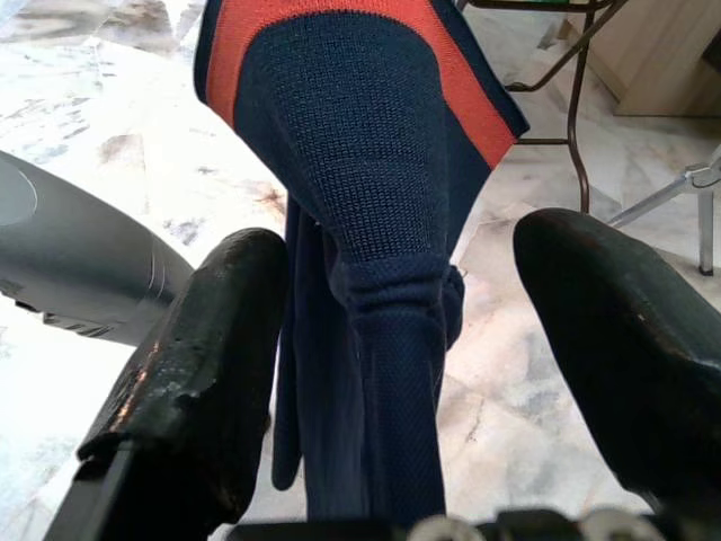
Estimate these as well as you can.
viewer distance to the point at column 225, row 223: 107.4cm
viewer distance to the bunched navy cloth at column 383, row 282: 7.7cm
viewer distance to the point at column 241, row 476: 6.6cm
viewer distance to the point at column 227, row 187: 114.6cm
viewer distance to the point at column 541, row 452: 81.7cm
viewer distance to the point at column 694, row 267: 108.8cm
